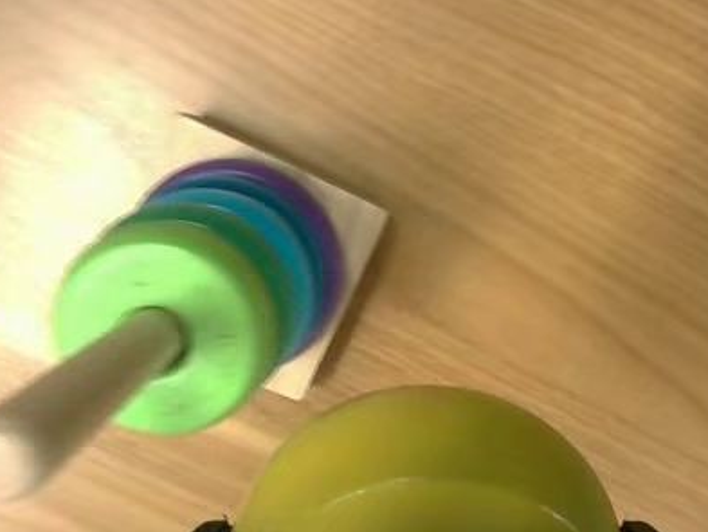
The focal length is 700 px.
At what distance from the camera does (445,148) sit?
275 millimetres

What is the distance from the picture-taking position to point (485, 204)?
279mm

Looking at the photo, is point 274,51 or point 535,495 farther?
point 274,51

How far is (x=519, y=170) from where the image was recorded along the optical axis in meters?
0.275

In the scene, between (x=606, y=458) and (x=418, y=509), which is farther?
(x=606, y=458)

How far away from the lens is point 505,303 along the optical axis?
286 millimetres

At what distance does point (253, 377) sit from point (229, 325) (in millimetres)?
15

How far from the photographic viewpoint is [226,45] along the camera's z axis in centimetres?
27.4

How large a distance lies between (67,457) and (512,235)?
0.203 metres

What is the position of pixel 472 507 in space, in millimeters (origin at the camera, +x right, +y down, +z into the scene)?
(12, 25, 71)

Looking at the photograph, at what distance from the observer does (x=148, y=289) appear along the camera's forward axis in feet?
0.548

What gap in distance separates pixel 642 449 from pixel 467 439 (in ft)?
0.837

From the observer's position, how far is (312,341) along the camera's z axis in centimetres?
26.2

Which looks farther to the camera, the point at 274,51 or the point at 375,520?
the point at 274,51

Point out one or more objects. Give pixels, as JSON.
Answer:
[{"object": "top ring", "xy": [206, 294]}, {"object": "yellow ring", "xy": [424, 502]}]

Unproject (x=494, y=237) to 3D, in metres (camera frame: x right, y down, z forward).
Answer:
(0.057, -0.012, 0.281)

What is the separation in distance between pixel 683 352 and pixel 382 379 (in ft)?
0.424

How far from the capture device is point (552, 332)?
287mm
